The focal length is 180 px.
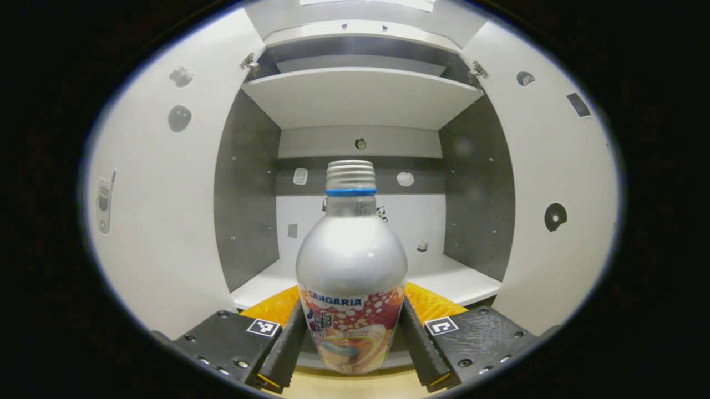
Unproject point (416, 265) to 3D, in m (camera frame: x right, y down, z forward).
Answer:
(0.156, 0.178, 0.396)

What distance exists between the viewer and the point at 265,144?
369mm

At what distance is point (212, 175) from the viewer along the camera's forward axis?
0.596 ft

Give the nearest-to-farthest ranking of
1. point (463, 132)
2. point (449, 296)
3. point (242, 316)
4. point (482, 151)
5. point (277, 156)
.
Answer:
point (242, 316) → point (449, 296) → point (482, 151) → point (463, 132) → point (277, 156)

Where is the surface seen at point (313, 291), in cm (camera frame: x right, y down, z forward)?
(-1.9, 4.7, 7.1)

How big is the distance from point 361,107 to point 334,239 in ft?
1.268

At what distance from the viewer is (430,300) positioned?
0.095m

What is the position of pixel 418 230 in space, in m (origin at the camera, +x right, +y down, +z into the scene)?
(0.177, 0.088, 0.460)

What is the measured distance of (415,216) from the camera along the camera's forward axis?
1.508ft

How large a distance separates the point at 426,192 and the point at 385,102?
28.7cm

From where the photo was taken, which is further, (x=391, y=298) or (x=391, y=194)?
(x=391, y=194)

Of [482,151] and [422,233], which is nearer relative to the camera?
[482,151]

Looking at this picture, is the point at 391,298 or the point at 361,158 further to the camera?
the point at 361,158

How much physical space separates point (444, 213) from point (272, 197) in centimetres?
47.2

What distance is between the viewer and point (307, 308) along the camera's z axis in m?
0.079

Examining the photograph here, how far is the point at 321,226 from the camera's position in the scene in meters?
0.088

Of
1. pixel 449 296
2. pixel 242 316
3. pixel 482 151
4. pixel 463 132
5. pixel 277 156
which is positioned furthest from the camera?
pixel 277 156

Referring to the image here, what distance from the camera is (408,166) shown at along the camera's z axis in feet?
1.510

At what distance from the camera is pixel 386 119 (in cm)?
41.8

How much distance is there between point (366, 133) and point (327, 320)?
1.575 feet

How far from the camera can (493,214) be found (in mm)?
259

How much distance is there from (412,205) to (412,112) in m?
0.278
